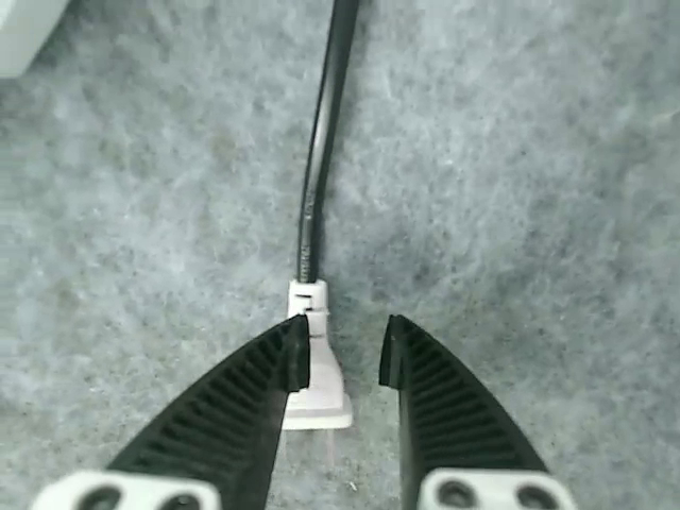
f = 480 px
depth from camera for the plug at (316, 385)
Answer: It's about 13.3 cm away.
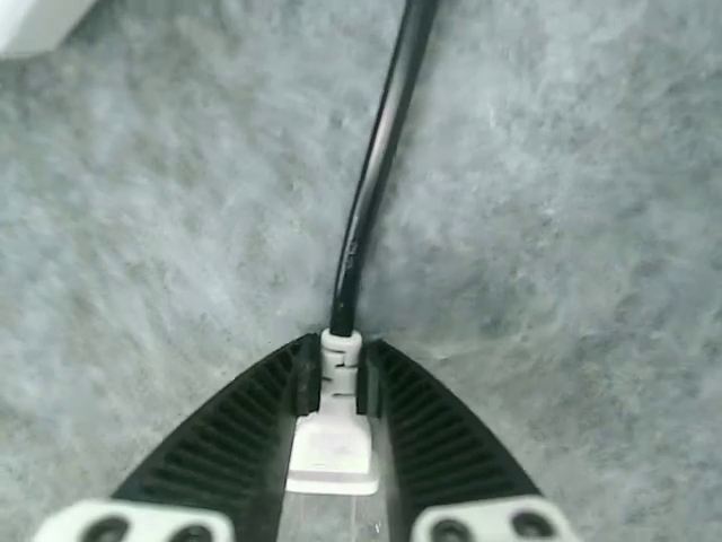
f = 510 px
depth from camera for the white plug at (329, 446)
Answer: It's about 13.0 cm away.
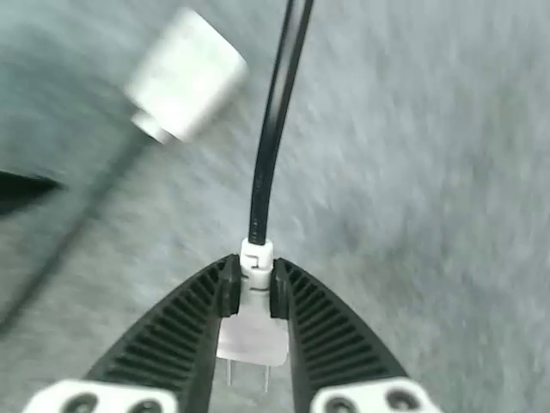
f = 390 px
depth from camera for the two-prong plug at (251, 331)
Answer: It's about 13.5 cm away.
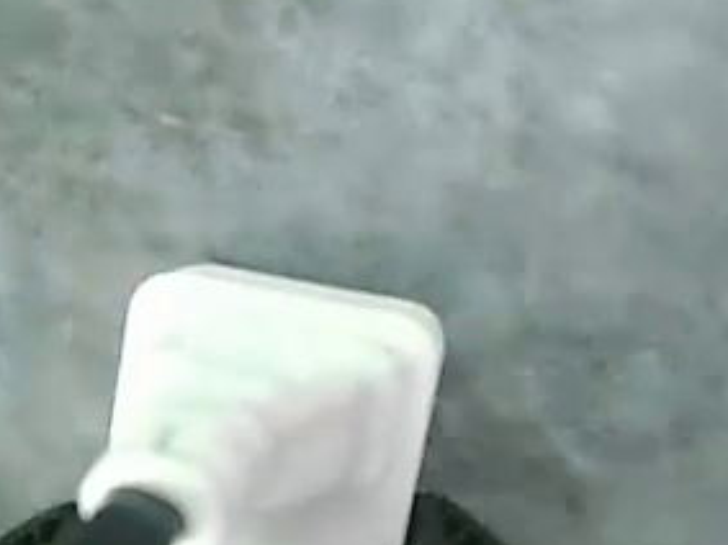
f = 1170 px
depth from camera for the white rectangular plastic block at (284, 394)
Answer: It's about 11.4 cm away.
